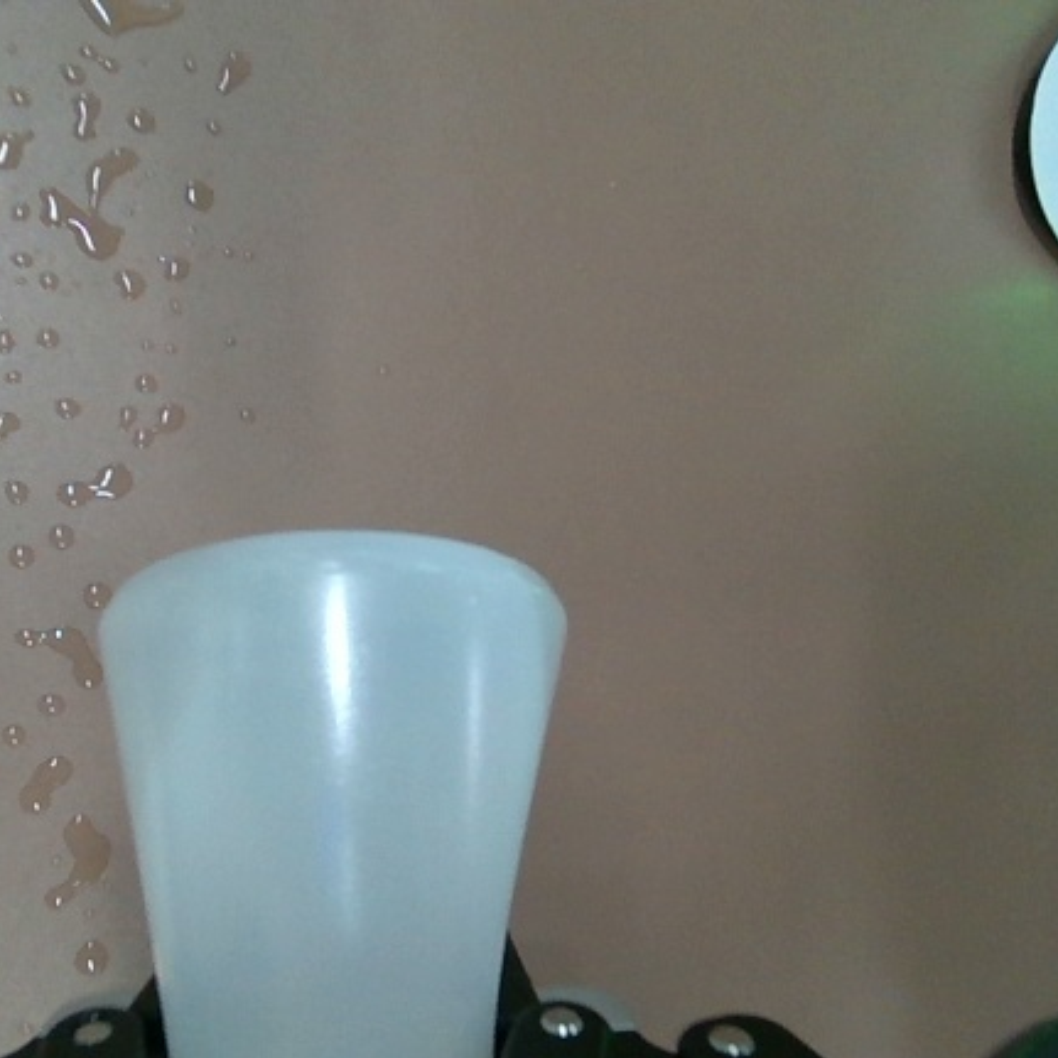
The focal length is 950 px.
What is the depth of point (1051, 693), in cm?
53.8
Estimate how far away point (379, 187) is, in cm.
39.5
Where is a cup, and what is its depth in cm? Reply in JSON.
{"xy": [330, 698], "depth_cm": 11.5}
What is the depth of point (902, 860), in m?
0.51
